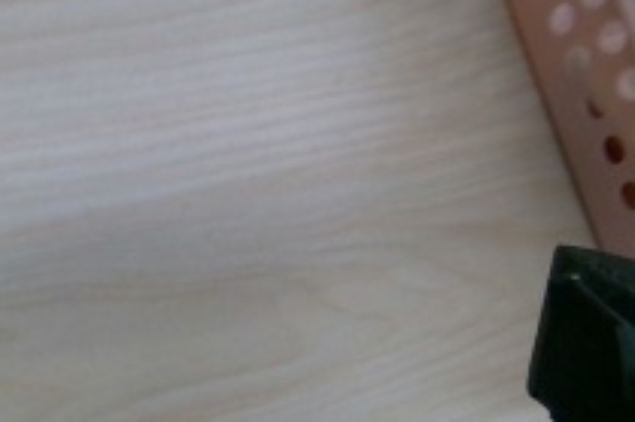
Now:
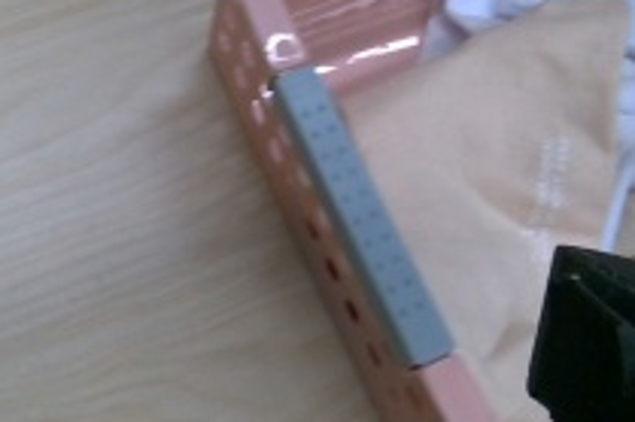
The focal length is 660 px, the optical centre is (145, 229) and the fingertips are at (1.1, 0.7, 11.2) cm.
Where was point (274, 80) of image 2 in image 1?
out of view
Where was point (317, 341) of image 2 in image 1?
[564, 232]
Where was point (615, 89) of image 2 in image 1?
out of view
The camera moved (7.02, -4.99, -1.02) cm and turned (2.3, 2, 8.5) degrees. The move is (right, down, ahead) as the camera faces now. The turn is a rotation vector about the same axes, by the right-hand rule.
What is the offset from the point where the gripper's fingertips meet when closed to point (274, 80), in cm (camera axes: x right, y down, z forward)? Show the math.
In image 1: out of view, so can't triangulate
Depth ≈ 16.8 cm
Right of the camera = (x - centre x) * depth / focal length = (274 - 145) * 16.8 / 660 = 3.3 cm
Down from the camera = (y - centre y) * depth / focal length = (80 - 229) * 16.8 / 660 = -3.8 cm
Offset = (right, down, depth) - fingertips = (3.3, -3.8, 16.8) - (1.1, 0.7, 11.2) = (2.2, -4.5, 5.6) cm
Between the fingers? no
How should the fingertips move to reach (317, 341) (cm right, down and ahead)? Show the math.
In image 1: (564, 232)
Lens distortion: small
Corrected for the turn = (564, 232) rotated by (-2.3, -2, -8.5) degrees = (530, 199)
Disparity in x = 530 - 317 = 213 px
Pixels from centre = 530 - 145 = 385 px
Depth = (focal length * move right - pixels from centre * move ahead) / disparity = (660 * 7.02 - 385 * (-1.02)) / 213 = (4633.2 - (-392.7)) / 213 = 5025.9 / 213 = 23.6 cm
Right of the camera = (x - centre x) * depth / focal length = (317 - 145) * 23.6 / 660 = 6.2 cm
Down from the camera = (y - centre y) * depth / focal length = (341 - 229) * 23.6 / 660 = 4.0 cm
Offset = (right, down, depth) - fingertips = (6.2, 4.0, 23.6) - (1.1, 0.7, 11.2) = (5.1, 3.3, 12.4) cm
Between the fingers? no
